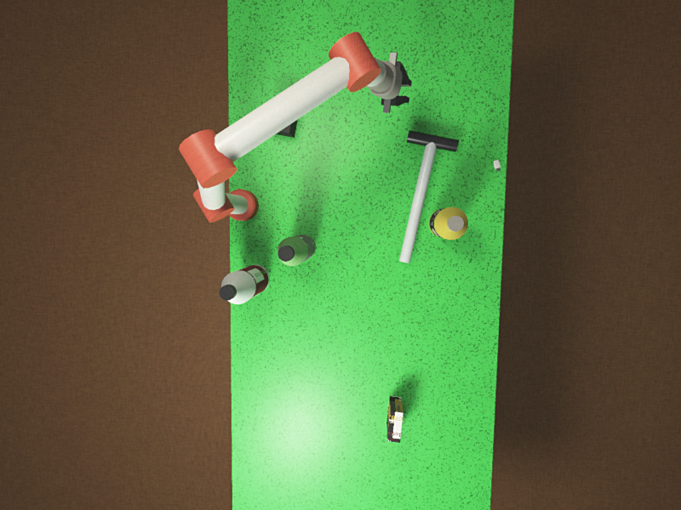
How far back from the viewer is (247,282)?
84.3 centimetres

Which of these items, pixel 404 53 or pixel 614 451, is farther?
pixel 614 451

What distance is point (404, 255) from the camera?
3.052 ft

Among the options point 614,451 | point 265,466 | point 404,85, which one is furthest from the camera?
point 614,451

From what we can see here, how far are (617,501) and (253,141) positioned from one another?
7.208 ft

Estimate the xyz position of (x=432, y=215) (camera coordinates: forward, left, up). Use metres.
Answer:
(0.923, -0.204, 0.088)

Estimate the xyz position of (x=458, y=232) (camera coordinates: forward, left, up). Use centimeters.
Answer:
(81.9, -23.3, 4.5)

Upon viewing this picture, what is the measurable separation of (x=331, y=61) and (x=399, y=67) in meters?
0.203

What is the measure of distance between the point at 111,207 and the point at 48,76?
2.132 feet

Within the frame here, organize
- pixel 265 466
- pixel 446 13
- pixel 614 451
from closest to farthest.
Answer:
1. pixel 446 13
2. pixel 265 466
3. pixel 614 451

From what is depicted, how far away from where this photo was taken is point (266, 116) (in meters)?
0.563

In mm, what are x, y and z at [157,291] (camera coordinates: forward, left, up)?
(1913, 848, -171)

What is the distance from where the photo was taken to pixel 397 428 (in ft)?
2.976

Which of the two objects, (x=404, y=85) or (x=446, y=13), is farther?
(x=446, y=13)

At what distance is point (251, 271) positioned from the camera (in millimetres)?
896

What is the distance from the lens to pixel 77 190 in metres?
1.906

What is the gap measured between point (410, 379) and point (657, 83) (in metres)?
1.619

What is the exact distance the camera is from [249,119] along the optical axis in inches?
22.12

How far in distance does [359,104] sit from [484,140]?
0.291 metres

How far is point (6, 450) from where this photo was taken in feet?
6.740

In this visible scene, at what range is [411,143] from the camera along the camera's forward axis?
91.9 cm

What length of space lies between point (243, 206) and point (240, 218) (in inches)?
1.74
